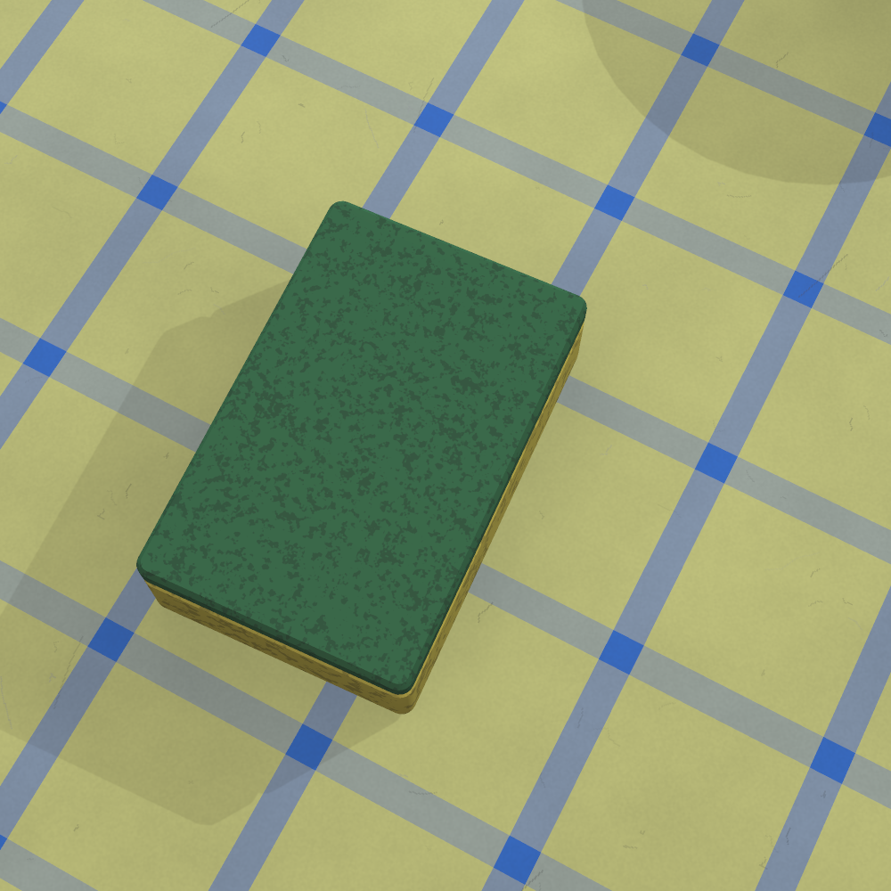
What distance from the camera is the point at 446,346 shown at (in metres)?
0.324

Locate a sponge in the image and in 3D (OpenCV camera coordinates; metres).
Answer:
[365,455], at (-0.016, 0.002, 0.315)

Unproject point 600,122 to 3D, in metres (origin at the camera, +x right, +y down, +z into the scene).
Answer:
(0.037, -0.077, 0.373)

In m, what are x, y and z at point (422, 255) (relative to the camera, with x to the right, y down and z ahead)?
(-0.005, -0.040, 0.331)

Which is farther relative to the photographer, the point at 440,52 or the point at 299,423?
the point at 440,52

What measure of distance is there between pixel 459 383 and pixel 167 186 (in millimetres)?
95

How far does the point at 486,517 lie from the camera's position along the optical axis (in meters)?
0.311

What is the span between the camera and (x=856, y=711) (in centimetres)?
32.3

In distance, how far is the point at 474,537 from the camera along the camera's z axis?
0.309 metres

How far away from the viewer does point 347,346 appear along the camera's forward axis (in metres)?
0.324

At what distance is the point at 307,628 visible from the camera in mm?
303

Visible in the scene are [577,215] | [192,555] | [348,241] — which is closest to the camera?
[192,555]

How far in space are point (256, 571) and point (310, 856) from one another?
0.058m

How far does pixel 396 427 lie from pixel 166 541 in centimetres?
5.1

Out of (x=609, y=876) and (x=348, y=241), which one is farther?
(x=348, y=241)

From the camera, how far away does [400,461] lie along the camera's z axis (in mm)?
315

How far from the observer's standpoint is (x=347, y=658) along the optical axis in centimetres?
30.1

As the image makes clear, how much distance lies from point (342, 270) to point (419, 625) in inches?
3.08
